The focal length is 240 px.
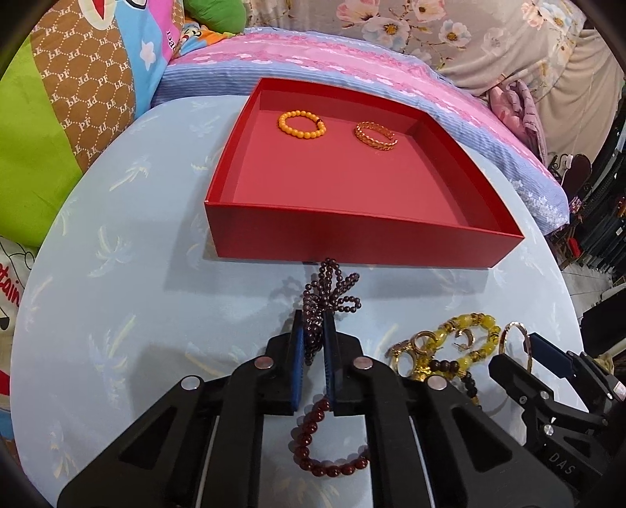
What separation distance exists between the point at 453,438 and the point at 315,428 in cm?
7.9

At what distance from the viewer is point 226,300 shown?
132mm

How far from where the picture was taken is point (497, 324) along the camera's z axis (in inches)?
6.12

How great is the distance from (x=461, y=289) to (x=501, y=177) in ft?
1.099

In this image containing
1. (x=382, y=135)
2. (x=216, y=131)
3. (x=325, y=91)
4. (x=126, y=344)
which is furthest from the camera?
(x=382, y=135)

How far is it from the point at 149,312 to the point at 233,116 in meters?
0.250

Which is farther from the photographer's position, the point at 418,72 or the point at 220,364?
the point at 418,72

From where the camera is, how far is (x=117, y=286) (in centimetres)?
11.8

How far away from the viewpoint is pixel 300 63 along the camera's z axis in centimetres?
36.0

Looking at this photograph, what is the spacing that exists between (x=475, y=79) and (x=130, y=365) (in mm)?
1445

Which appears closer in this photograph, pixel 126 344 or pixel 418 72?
pixel 126 344

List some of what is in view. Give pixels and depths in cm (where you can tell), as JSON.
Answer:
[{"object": "gold chain bracelet", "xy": [375, 136]}, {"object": "red tray", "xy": [363, 240], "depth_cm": 13.5}, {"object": "dark garnet bead strand", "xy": [333, 293]}, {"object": "orange bead bracelet", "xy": [302, 124]}]

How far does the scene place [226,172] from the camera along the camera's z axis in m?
0.139

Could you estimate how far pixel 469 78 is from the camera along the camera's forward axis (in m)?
0.757

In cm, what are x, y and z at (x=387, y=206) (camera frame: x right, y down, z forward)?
(6.5, -4.2, 20.1)

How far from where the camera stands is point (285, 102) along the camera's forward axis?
26.5 cm

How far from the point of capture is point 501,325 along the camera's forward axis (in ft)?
0.511

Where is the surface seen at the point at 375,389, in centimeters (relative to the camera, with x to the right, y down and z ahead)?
(1.9, 4.1, 6.4)
